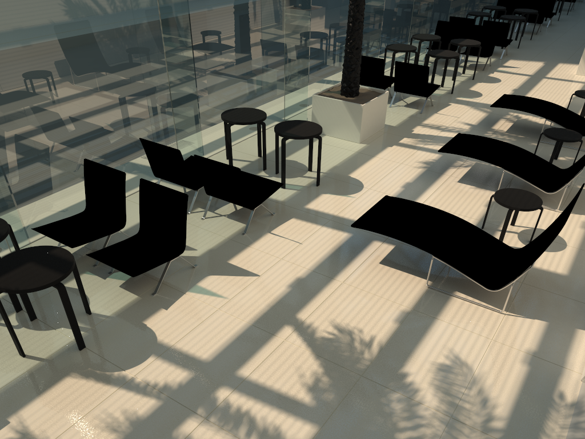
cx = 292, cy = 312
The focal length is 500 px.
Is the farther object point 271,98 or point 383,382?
point 271,98

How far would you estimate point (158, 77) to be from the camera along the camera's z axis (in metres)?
6.70

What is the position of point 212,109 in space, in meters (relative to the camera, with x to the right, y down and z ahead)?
(-1.25, -3.16, 7.77)

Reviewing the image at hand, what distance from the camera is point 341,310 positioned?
510 centimetres

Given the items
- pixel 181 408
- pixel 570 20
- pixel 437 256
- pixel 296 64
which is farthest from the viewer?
pixel 570 20

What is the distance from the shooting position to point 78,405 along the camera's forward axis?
161 inches

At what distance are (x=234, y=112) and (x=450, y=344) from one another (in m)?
4.93

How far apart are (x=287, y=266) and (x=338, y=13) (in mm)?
6732

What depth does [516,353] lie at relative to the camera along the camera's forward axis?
4649mm

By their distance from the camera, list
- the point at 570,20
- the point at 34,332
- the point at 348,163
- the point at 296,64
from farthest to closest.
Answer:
the point at 570,20 > the point at 296,64 > the point at 348,163 > the point at 34,332

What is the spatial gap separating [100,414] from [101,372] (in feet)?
1.59

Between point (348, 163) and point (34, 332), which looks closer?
point (34, 332)

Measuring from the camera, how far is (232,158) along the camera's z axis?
8.09 metres

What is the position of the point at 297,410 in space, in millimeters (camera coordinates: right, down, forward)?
(40, 804, 4094)

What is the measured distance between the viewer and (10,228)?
4985 mm

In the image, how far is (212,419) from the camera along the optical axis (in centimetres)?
400

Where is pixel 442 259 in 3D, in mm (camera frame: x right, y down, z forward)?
(1550, -542, 5147)

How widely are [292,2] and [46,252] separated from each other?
6335 millimetres

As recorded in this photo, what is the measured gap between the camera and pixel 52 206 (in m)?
6.07

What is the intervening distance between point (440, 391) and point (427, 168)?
15.6ft

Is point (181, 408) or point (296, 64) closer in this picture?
point (181, 408)

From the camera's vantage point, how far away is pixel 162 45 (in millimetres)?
6565

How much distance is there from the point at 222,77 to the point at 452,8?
33.6ft
